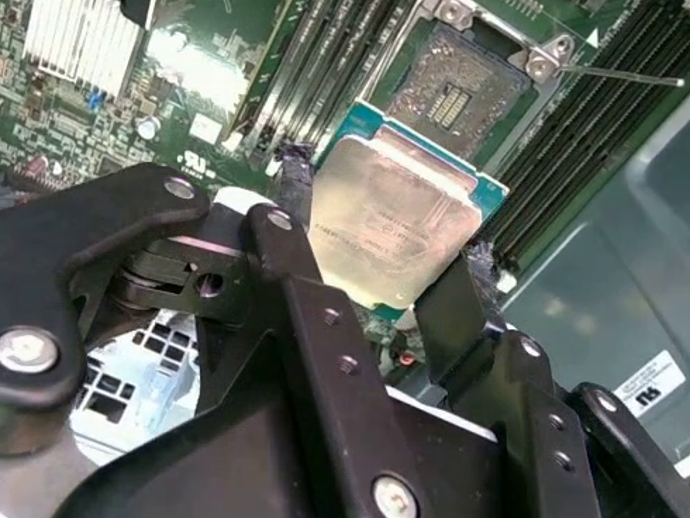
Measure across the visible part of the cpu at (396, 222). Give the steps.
Real size ≈ 4.4 cm
Edge pixels: (315, 171), (454, 258)
Size in the image = √((454 − 315)² + (258 − 171)²) = 164 px
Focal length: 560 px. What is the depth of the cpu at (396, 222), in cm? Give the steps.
Distance = focal length × real size / size in the image = 560 × 4.4 / 164 = 15.0 cm
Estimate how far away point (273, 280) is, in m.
0.092
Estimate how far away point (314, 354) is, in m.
0.076
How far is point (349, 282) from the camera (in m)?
0.154
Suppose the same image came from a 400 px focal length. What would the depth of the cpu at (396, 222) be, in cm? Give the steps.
Distance = focal length × real size / size in the image = 400 × 4.4 / 164 = 10.7 cm
